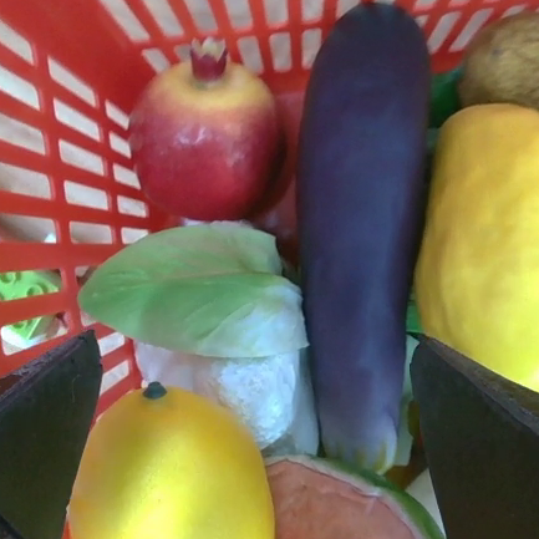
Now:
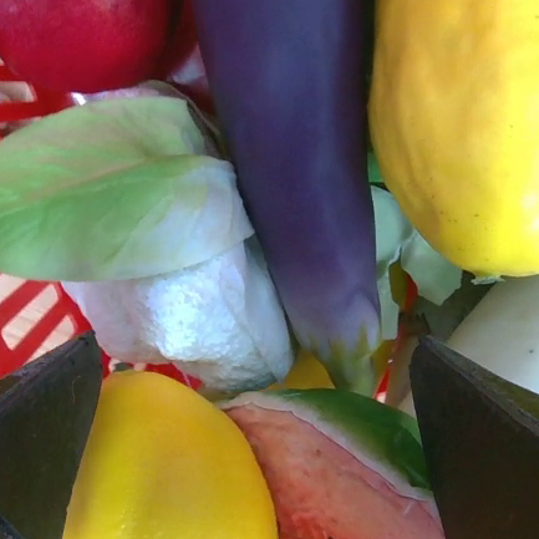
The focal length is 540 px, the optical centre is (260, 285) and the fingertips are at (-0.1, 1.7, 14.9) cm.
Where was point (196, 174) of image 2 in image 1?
[276, 289]
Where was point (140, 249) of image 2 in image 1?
[225, 335]
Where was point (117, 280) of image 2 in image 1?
[201, 356]
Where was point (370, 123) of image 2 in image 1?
[412, 286]
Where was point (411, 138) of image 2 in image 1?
[448, 297]
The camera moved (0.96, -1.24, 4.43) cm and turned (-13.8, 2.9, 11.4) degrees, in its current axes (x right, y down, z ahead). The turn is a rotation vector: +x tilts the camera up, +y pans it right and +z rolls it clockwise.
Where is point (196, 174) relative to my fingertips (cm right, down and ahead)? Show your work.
Match in image 1: (276, 289)
Lens distortion: small
Corrected for the turn = (276, 289) rotated by (13.8, -2.9, -11.4) degrees = (236, 157)
Disparity in x = 236 - 196 = 40 px
Pixels from centre = 236 - 260 = -24 px
Depth = (focal length × move right - pixels from centre × move ahead) / disparity = (540 × 0.96 - (-24) × 4.43) / 40 = (518.4 - (-106.32)) / 40 = 624.72 / 40 = 15.6 cm
Right of the camera = (x - centre x) × depth / focal length = (196 - 260) × 15.6 / 540 = -1.8 cm
Down from the camera = (y - centre y) × depth / focal length = (174 - 285) × 15.6 / 540 = -3.2 cm
From the fingertips = (right, down, depth) - fingertips = (-1.8, -3.2, 15.6) - (-0.1, 1.7, 14.9) = (-1.7, -4.9, 0.7) cm
Is that point where the fingertips would close? no
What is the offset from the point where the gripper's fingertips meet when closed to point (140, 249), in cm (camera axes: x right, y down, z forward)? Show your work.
Match in image 1: (225, 335)
Lens distortion: small
Corrected for the turn = (225, 335) rotated by (13.8, -2.9, -11.4) degrees = (195, 214)
Disparity in x = 195 - 140 = 55 px
Pixels from centre = 195 - 260 = -65 px
Depth = (focal length × move right - pixels from centre × move ahead) / disparity = (540 × 0.96 - (-65) × 4.43) / 55 = (518.4 - (-287.95)) / 55 = 806.35 / 55 = 14.7 cm
Right of the camera = (x - centre x) × depth / focal length = (140 - 260) × 14.7 / 540 = -3.3 cm
Down from the camera = (y - centre y) × depth / focal length = (249 - 285) × 14.7 / 540 = -1.0 cm
From the fingertips = (right, down, depth) - fingertips = (-3.3, -1.0, 14.7) - (-0.1, 1.7, 14.9) = (-3.2, -2.7, -0.2) cm
Is that point where the fingertips would close? no
